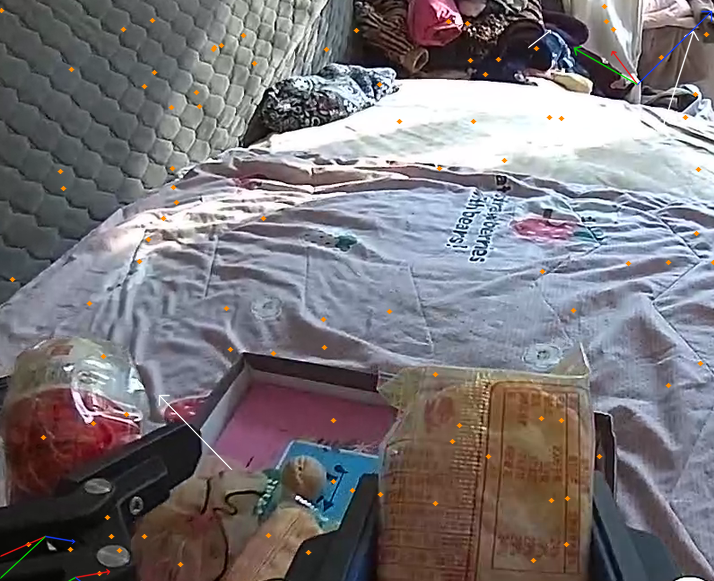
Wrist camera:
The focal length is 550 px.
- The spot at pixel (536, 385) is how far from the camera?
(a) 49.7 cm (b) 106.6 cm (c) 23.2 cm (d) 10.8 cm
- (d) 10.8 cm
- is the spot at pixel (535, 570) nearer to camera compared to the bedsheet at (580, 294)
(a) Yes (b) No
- (a) Yes
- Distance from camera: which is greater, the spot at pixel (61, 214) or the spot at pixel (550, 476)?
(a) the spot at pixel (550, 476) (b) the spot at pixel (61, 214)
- (b) the spot at pixel (61, 214)
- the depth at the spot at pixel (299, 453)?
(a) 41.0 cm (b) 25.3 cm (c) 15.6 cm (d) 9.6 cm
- (a) 41.0 cm
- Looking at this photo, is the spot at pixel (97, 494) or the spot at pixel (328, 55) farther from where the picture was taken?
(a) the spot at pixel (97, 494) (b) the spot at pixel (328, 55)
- (b) the spot at pixel (328, 55)
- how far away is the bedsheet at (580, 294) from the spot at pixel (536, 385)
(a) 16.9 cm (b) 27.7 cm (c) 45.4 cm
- (c) 45.4 cm
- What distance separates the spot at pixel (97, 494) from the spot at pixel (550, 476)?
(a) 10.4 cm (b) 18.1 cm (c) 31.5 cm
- (a) 10.4 cm
